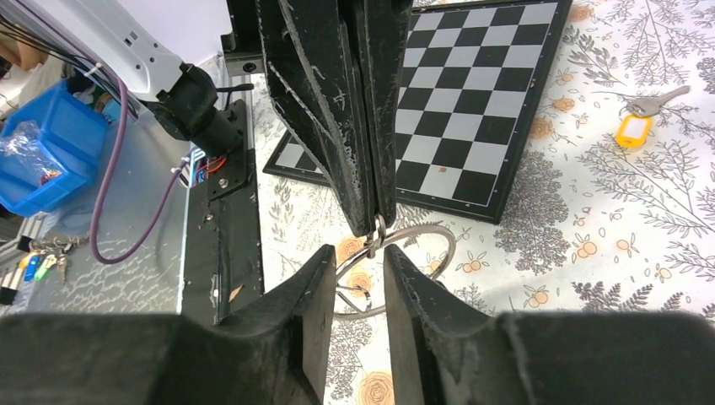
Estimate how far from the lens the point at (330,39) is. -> About 4.5 in.
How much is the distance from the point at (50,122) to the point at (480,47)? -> About 30.5 in.
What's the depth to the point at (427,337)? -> About 2.2 in.
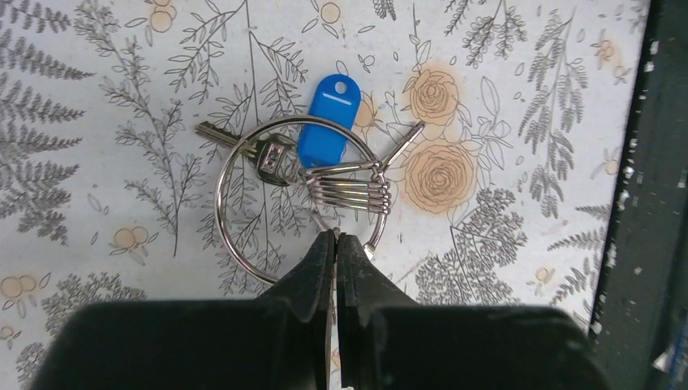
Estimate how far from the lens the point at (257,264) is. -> About 7.3 in.
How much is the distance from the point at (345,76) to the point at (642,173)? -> About 7.2 in.
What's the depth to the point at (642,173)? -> About 7.9 in.
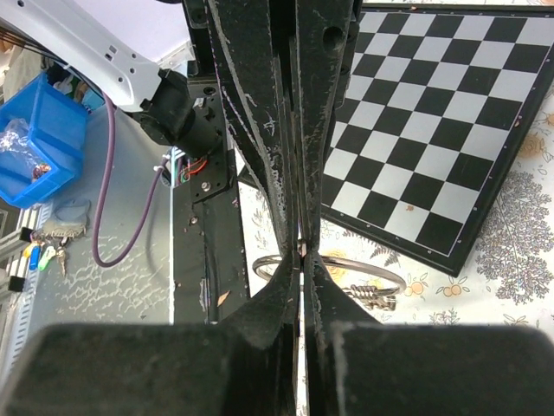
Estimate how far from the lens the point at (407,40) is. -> About 18.5 in.
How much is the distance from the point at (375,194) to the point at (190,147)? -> About 12.0 in.
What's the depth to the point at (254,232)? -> About 19.9 in.
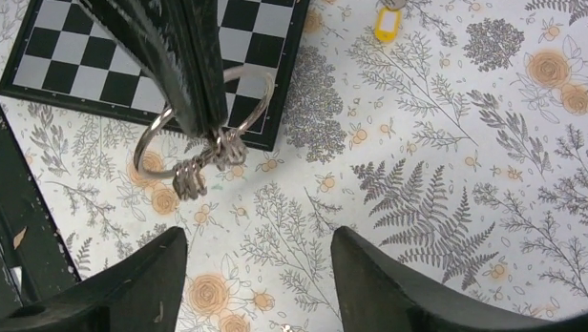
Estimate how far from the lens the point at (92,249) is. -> About 16.2 in.
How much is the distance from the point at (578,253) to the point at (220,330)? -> About 13.6 in.
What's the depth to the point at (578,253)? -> About 15.7 in.
